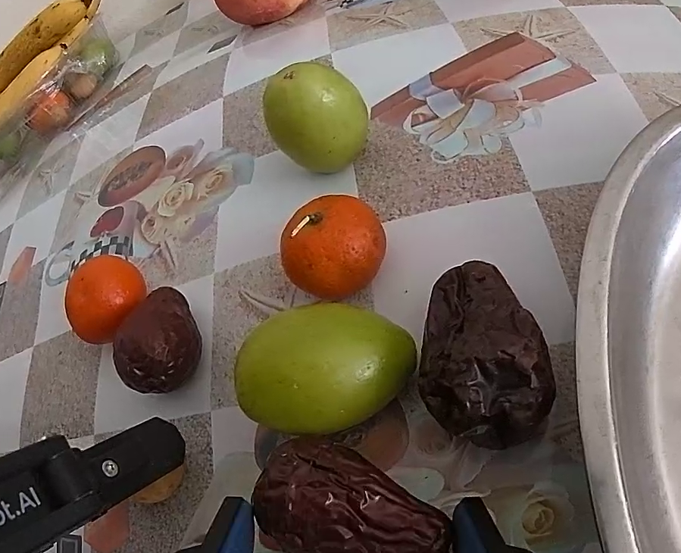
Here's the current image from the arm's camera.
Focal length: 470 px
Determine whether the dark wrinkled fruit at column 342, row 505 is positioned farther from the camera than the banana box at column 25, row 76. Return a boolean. False
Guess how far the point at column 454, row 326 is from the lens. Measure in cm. The camera is 12.5cm from the point at column 454, row 326.
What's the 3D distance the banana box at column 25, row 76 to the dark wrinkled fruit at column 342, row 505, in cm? About 44.3cm, straight-line.
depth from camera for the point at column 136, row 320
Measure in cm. Close to 16.0cm.
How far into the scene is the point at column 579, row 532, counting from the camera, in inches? Roughly 4.1in.
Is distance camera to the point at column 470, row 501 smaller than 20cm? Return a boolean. True
